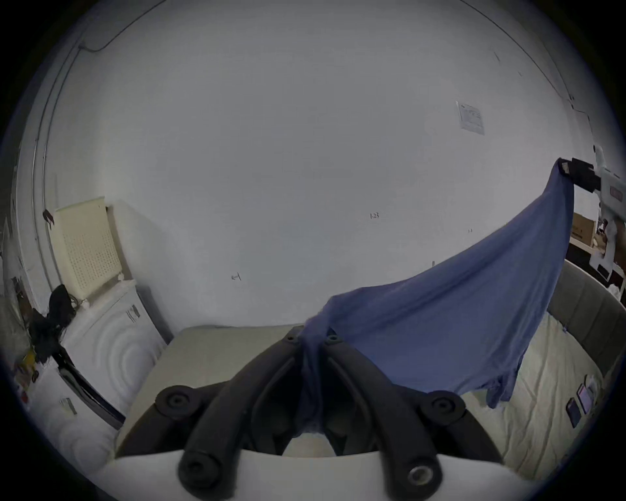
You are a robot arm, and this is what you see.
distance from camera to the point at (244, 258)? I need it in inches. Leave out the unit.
30.5
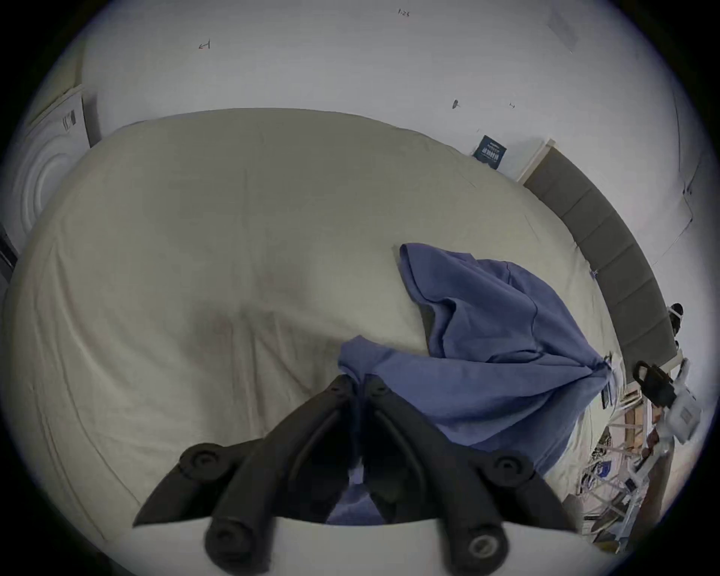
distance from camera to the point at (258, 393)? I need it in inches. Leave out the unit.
5.3
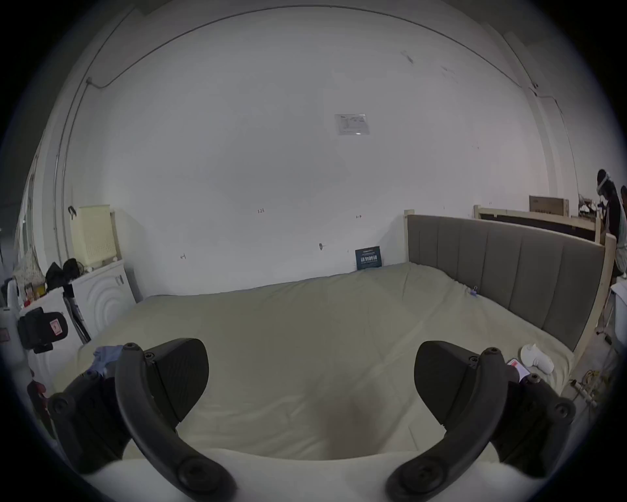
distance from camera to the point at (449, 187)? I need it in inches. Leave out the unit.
45.9
